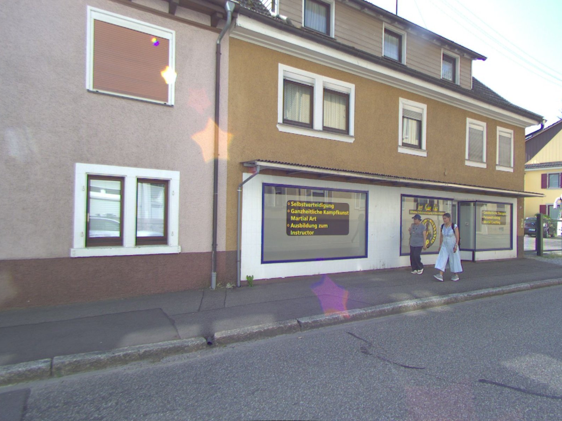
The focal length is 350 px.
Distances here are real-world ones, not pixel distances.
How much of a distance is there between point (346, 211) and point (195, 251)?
4173mm

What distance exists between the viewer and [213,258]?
273 inches

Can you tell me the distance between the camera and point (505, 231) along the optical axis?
43.9 ft

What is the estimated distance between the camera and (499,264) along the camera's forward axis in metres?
11.1

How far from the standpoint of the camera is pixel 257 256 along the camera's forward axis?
762cm

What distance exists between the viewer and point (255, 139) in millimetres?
7573

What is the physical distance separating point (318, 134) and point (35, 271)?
6.28 m

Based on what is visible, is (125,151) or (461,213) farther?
(461,213)

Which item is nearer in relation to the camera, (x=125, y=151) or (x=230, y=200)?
(x=125, y=151)

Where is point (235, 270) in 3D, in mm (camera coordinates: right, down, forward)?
(-948, 1213, 7254)

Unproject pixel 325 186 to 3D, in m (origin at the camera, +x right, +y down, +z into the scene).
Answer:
(1.10, -0.57, 8.52)

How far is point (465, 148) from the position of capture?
11827 mm

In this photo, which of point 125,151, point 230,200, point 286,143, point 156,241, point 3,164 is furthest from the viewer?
point 286,143

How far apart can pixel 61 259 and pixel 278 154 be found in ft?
15.2

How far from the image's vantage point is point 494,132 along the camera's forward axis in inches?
499

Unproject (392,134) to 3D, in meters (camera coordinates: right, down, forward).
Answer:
(3.17, -2.08, 9.84)

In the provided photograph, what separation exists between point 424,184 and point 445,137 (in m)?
2.01

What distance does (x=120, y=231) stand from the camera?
6324 mm

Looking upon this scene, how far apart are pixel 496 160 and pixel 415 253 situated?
247 inches

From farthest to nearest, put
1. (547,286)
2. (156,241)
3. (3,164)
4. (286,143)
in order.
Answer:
(547,286)
(286,143)
(156,241)
(3,164)

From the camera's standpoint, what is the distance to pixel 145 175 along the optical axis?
21.2 ft

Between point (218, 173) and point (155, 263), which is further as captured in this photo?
point (218, 173)

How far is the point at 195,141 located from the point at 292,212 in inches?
106
